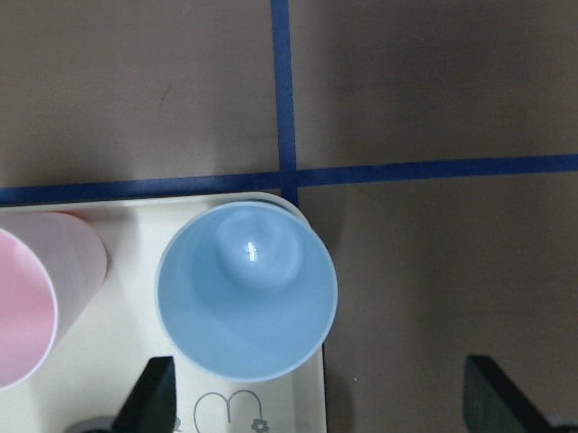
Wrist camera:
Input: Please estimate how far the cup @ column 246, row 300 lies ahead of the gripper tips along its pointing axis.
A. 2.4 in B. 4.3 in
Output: B
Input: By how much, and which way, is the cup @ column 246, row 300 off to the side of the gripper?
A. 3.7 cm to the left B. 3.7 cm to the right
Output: A
